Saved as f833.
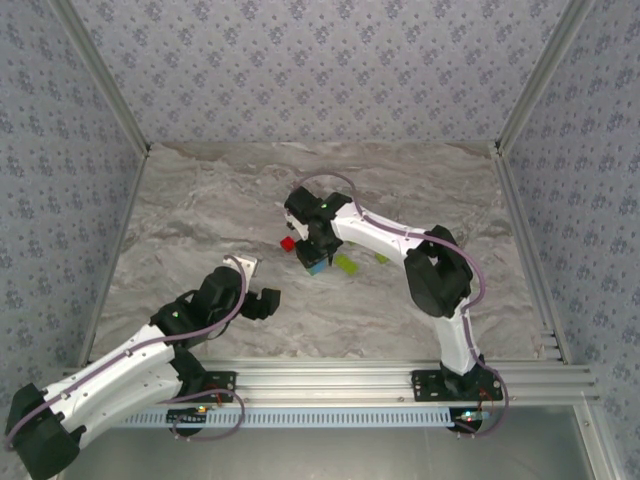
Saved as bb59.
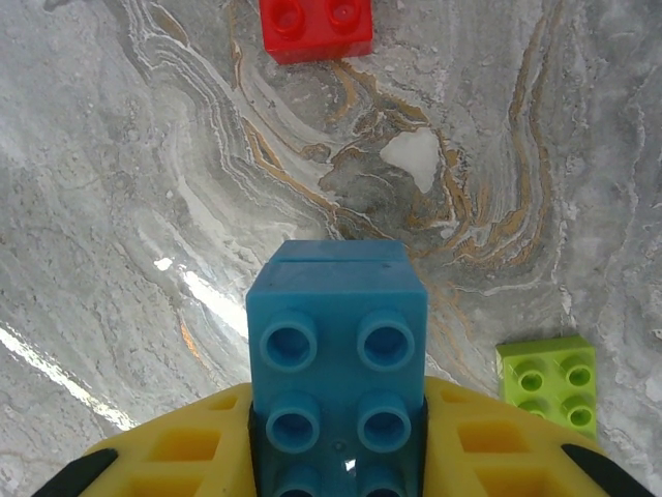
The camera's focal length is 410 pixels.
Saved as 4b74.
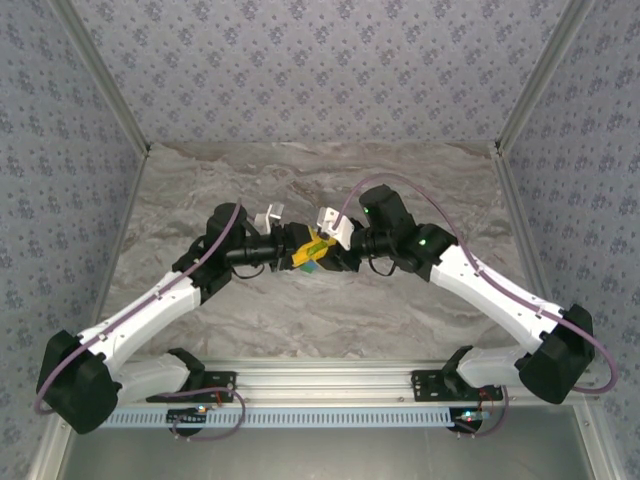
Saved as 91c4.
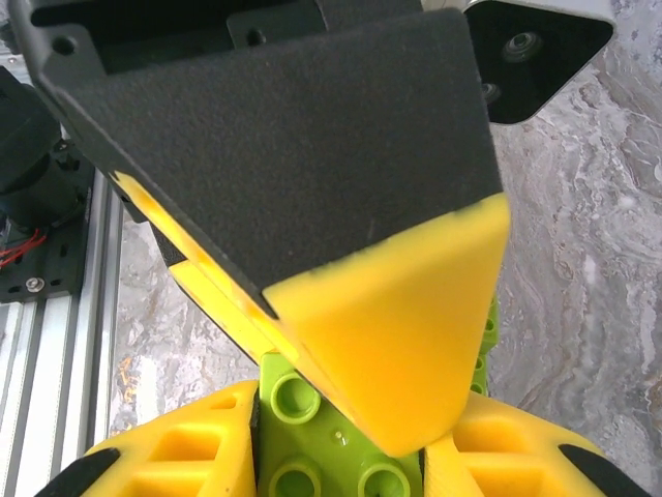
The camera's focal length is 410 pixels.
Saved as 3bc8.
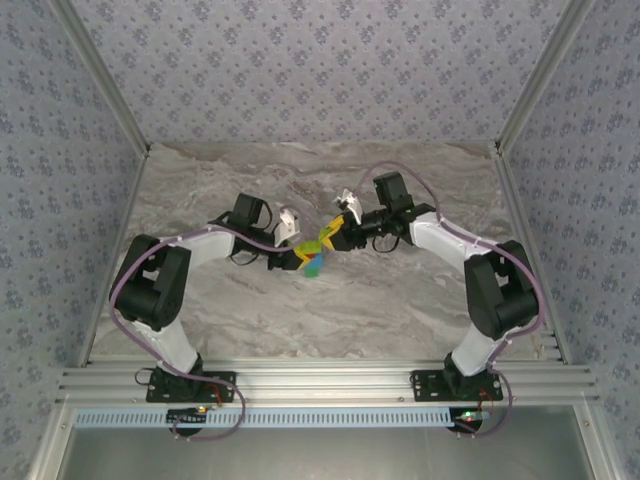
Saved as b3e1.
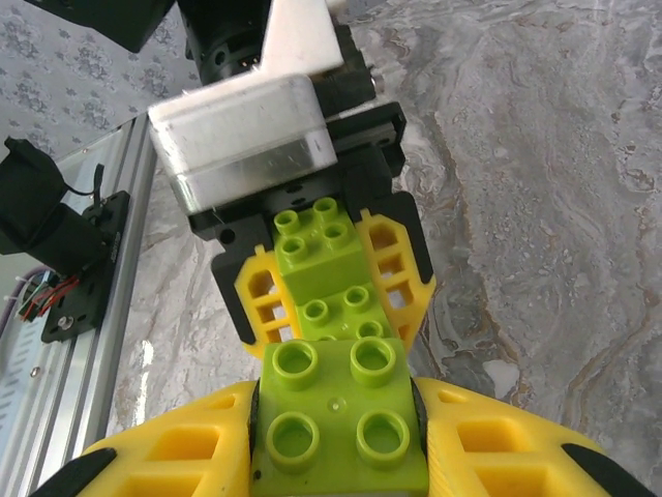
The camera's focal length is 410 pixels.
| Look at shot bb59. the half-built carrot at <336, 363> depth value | 2.8 inches |
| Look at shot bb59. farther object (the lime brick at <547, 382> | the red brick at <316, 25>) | the lime brick |
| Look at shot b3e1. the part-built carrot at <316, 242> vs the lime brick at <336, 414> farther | the part-built carrot |
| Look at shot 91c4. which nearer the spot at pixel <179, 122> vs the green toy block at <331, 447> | the spot at pixel <179, 122> |
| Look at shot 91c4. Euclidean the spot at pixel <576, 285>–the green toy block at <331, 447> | 15.4 inches |
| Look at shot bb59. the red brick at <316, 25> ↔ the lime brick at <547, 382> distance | 5.6 inches |
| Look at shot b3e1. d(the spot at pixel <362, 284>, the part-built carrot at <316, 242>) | 0.9 inches |
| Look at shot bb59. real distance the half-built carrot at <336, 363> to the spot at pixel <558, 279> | 4.3 inches |
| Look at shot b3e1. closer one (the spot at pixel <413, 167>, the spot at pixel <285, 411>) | the spot at pixel <285, 411> |
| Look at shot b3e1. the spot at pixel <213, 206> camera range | 3.9 inches |
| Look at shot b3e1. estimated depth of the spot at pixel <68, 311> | 16.1 inches |
